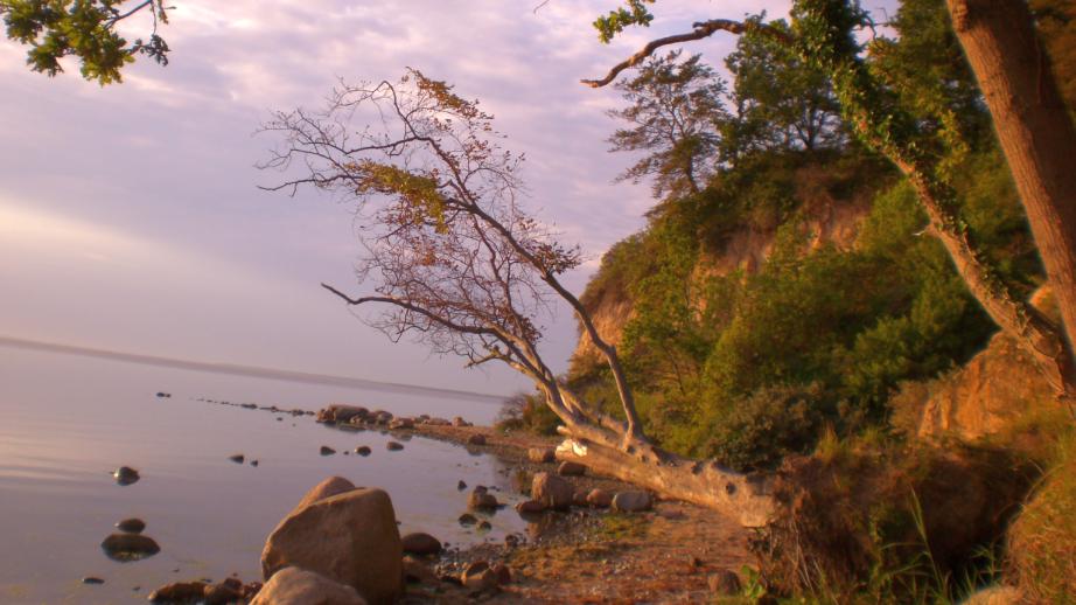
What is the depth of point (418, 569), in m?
7.520
